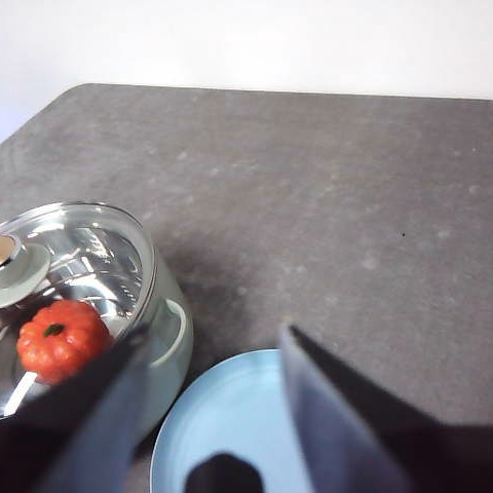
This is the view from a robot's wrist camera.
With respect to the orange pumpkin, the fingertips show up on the right side of the frame.
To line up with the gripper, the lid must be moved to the right in this image.
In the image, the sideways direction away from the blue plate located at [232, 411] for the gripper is left.
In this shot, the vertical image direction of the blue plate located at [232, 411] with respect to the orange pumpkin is down.
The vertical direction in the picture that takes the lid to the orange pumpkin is down.
